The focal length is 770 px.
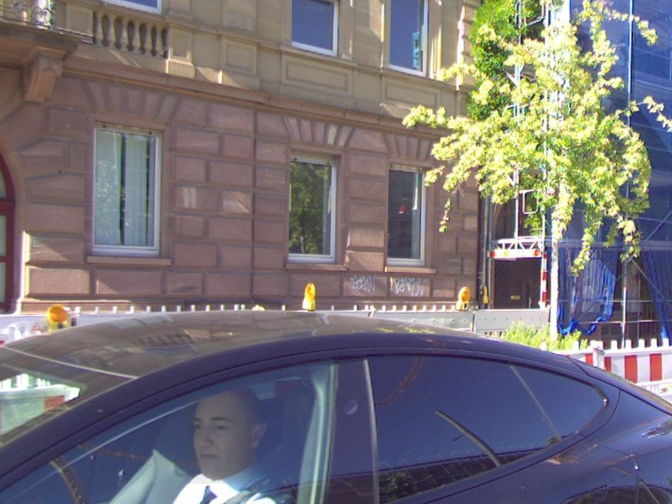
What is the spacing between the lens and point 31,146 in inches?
436

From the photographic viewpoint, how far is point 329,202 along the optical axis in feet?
46.4

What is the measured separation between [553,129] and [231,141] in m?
5.10

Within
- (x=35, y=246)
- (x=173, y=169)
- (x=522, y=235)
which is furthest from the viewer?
(x=522, y=235)

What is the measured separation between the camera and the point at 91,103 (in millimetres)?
11561

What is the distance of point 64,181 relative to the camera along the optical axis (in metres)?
11.3

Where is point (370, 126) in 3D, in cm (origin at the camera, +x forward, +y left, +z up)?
(1426, -67, 222)

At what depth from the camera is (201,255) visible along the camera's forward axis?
12366 mm

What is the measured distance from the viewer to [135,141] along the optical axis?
1243 centimetres

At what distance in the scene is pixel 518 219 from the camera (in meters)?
15.0

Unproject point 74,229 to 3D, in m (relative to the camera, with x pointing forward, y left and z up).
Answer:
(11.39, 3.71, 0.29)

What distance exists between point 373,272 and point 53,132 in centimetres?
587

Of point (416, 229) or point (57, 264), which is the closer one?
point (57, 264)

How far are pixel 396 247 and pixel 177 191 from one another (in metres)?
6.99

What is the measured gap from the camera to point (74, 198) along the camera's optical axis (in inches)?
449

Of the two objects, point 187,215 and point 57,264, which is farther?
point 187,215

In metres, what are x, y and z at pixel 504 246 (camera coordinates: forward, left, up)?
(16.32, -3.66, 0.13)

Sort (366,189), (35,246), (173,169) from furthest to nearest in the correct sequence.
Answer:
(366,189), (173,169), (35,246)

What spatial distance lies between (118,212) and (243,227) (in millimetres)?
1925

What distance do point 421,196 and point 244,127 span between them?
14.0 ft

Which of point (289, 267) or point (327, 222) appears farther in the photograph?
point (327, 222)

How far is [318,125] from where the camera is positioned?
1366 cm

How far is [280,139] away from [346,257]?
2.33 metres
